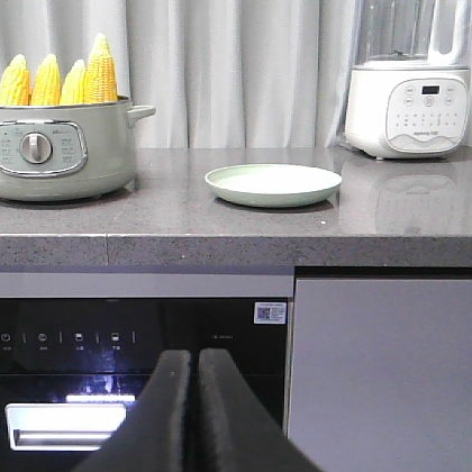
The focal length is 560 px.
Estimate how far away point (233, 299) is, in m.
0.701
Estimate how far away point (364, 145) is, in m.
1.091
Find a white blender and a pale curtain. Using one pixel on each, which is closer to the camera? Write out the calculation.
White blender: at (407, 100), depth ≈ 101.1 cm
Pale curtain: at (229, 67), depth ≈ 120.2 cm
Comparison: 101.1 < 120.2
Closer to the camera: white blender
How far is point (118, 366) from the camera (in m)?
0.739
